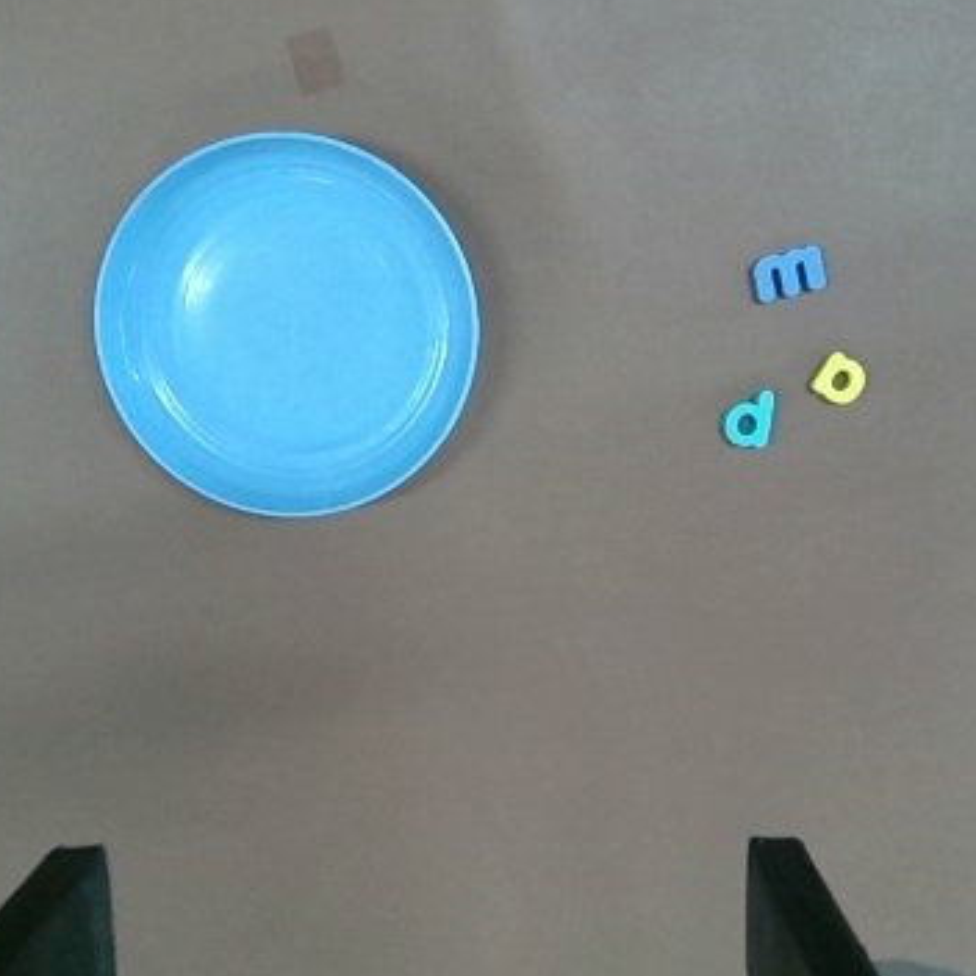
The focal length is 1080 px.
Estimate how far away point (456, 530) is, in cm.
59.8
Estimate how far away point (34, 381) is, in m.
0.578
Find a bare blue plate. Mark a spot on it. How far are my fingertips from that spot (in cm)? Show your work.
Where the fingertips would meet: pixel (434, 862), depth ≈ 16.4 cm
Bare blue plate: pixel (284, 320), depth ≈ 56.8 cm
Forward = object depth - fingertip depth = 56.8 - 16.4 = 40.4 cm
Right of the fingertips ≈ -10.5 cm
Down from the fingertips ≈ -13.4 cm
Total distance = √(forward² + right² + down²) = √(40.4² + (-10.5)² + (-13.4)²) = 43.8 cm
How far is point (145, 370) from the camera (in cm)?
56.4
